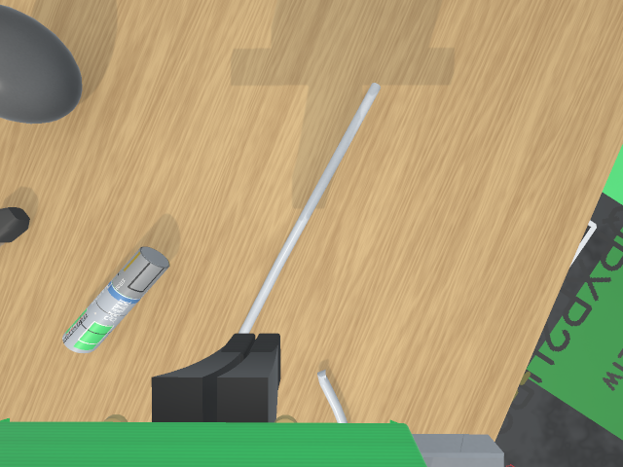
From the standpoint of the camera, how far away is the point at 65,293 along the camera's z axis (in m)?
0.167

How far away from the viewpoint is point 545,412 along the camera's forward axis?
0.162 metres

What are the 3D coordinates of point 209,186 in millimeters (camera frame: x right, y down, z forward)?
(-61, -28, 164)

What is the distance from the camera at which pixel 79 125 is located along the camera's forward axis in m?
0.166

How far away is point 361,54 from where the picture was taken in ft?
0.530

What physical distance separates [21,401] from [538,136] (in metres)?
0.347

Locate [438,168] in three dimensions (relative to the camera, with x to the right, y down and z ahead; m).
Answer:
(0.074, -0.038, 0.161)

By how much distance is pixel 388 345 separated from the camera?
0.536 feet

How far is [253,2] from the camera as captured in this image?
0.533ft

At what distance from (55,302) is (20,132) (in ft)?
0.342

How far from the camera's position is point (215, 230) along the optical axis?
0.540ft

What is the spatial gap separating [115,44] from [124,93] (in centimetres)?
3.0

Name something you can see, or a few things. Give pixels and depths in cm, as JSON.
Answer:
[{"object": "battery", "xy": [116, 301], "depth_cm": 14.8}, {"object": "ball", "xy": [35, 71], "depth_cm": 12.8}]

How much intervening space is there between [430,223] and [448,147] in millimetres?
45

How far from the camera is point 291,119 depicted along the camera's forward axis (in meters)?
0.163
